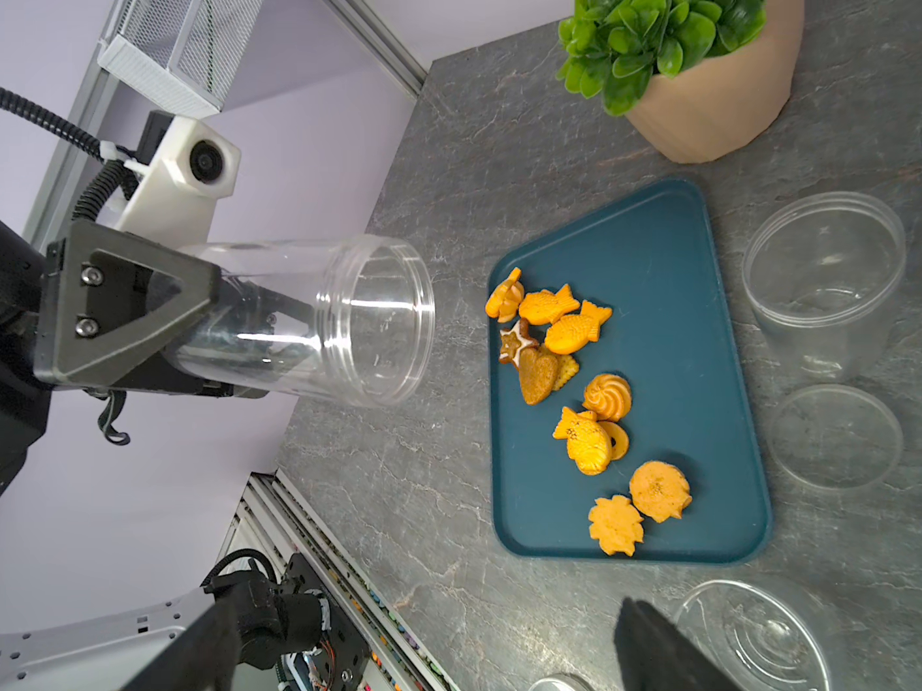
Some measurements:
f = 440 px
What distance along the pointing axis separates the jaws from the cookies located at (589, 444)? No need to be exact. 24 centimetres
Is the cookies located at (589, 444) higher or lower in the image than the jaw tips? Higher
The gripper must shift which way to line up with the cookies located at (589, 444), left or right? Right
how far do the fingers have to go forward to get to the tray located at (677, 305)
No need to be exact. 30 centimetres
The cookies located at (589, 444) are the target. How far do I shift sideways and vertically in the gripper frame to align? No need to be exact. 13 centimetres right, then 12 centimetres down
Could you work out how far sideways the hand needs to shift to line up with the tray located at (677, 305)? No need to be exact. 21 centimetres right
